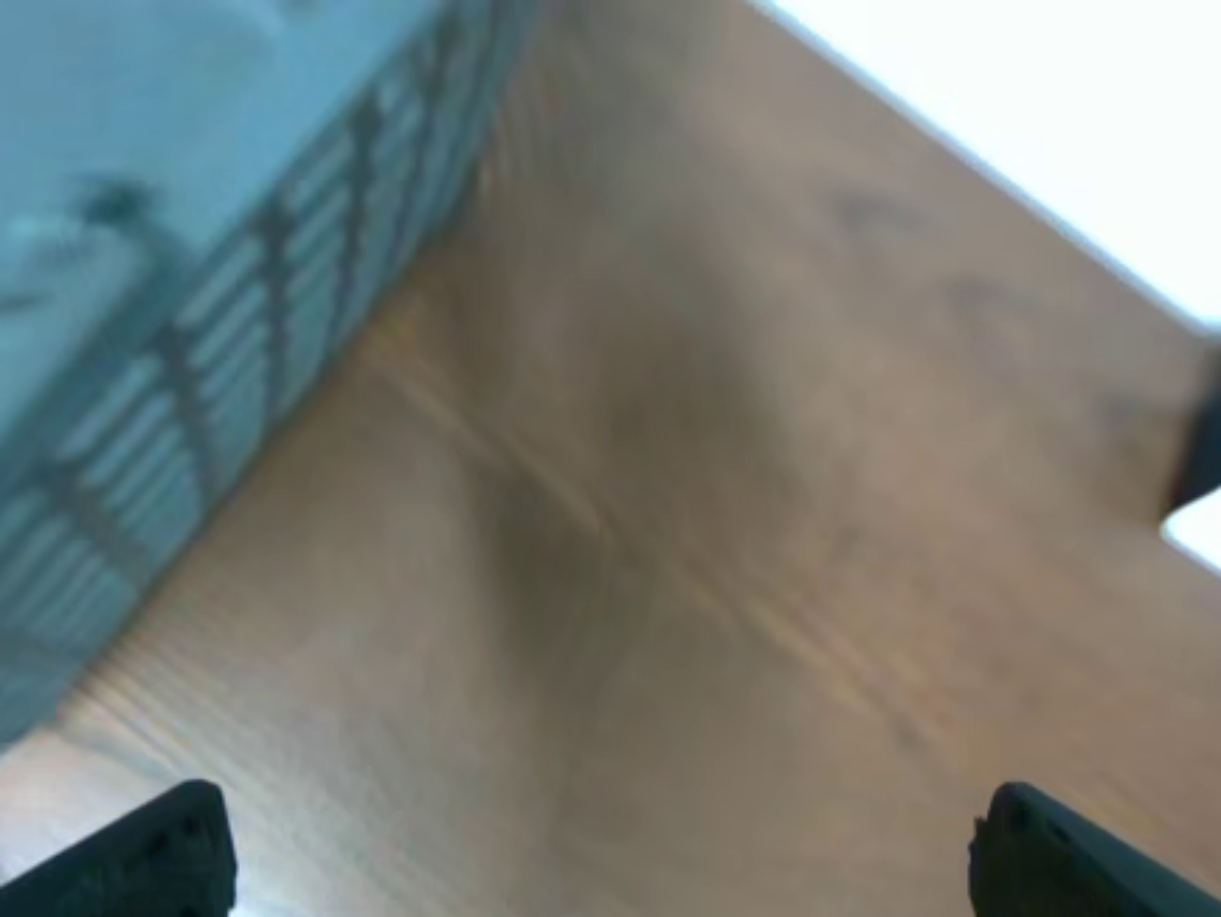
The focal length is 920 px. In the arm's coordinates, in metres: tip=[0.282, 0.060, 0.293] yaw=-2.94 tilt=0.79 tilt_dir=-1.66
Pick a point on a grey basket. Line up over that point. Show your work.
Grey basket: pixel (68, 212)
Going straight down, the gripper lands at: (386, 794)
Gap right in the image ≈ -0.070 m
Gap up in the image ≈ 0.083 m
Image right, in the arm's axes = (cos(yaw), sin(yaw)) = (cos(-2.94), sin(-2.94)) = (-0.980, -0.200)
Image up, in the arm's axes = (-sin(yaw), cos(yaw)) = (0.200, -0.980)
Move = gap right · image right + gap up · image up = -0.070 · (-0.980, -0.200) + 0.083 · (0.200, -0.980) = (0.085, -0.067) m
Goal = tip + move = (0.282, 0.060) + (0.085, -0.067) = (0.367, -0.007) m
Distance to move = √(0.085² + (-0.067)²) = 0.108 m
Lined up to begin with (within 0.02 m)? 0.108 ≥ 0.02, so no
